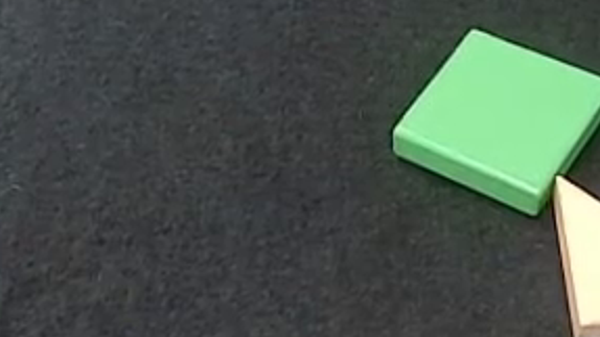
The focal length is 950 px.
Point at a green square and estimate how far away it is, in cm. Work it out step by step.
Position in the image: (509, 114)
Edges: (430, 85), (577, 151)
Size in the image = √((577 − 430)² + (151 − 85)²) = 161 px
Real size ≈ 3.5 cm
Depth = focal length × real size / size in the image = 950 × 3.5 / 161 = 20.7 cm
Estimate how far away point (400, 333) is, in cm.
18.8
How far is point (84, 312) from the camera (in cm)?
19.8
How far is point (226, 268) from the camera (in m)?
0.200
